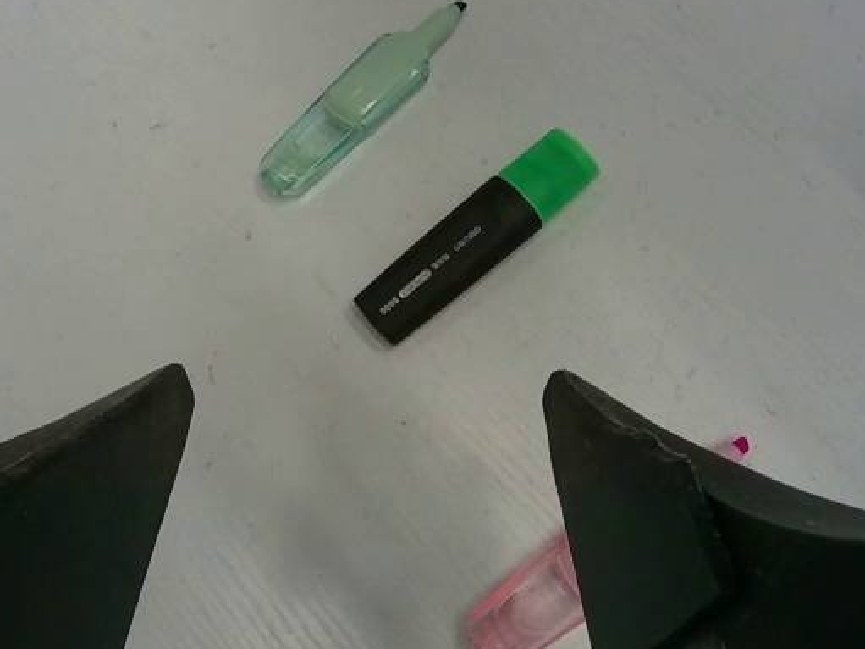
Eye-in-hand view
[INFO] left or right the pink marker located at (534, 609): right
[INFO] the pale green marker located at (390, 70) left-right offset (metres; use signs: + is right): 0.004
[INFO] tool tip to the pale green marker located at (390, 70) along axis (metres): 0.166
